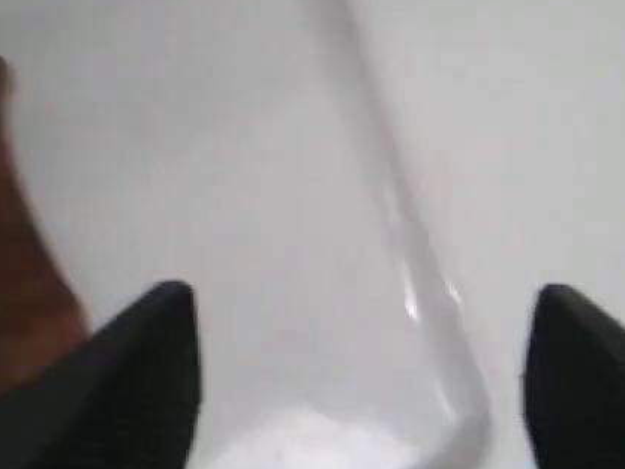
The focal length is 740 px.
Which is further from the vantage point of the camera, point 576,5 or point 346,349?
point 576,5

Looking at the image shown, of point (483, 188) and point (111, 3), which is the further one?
point (483, 188)

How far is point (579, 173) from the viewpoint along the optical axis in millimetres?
308

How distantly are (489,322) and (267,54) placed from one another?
0.136 meters

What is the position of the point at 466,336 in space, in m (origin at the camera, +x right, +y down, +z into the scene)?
(0.060, 0.039, 0.288)

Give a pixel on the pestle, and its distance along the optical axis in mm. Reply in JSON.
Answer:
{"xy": [0, 250], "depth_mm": 207}

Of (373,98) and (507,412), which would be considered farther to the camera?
(507,412)

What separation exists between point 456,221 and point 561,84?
0.077 meters

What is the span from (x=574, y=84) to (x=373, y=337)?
138 mm

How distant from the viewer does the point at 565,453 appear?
10.6 cm

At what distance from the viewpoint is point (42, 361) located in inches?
8.16

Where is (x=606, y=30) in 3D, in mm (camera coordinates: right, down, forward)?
(127, -88, 309)

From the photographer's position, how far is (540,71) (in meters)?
0.296

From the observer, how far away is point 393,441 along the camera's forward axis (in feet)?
0.915

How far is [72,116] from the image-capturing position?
22.3cm

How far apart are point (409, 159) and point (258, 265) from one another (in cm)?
7.0

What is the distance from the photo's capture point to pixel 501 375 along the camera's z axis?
297mm

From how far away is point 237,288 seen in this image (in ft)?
0.816
